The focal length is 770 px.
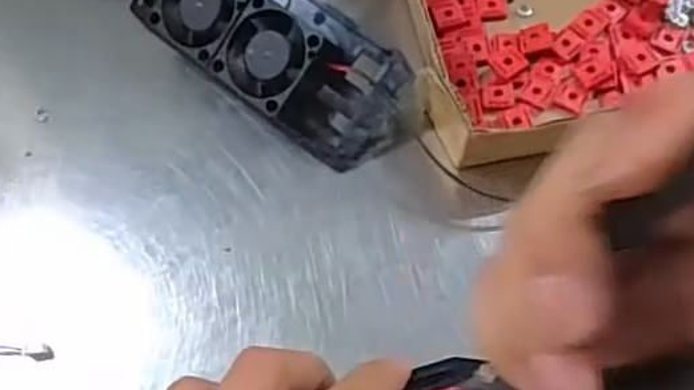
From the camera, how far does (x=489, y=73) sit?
1.117 feet

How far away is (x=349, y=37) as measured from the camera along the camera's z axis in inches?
13.03

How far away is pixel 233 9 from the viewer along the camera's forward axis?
0.330 metres

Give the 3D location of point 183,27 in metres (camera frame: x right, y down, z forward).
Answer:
(-0.073, -0.075, 0.339)

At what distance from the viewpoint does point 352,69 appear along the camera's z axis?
0.330m

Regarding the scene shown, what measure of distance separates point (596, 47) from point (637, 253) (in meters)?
0.185

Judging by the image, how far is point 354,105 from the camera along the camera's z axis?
0.331 meters

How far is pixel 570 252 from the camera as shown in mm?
152

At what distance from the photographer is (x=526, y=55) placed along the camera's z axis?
342 millimetres

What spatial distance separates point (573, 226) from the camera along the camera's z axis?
15.1 cm

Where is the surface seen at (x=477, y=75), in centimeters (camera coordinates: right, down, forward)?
(5.7, -5.3, 34.0)

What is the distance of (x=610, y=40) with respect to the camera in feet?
1.135

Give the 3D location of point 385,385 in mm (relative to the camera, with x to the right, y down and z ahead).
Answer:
(12, 61, 248)
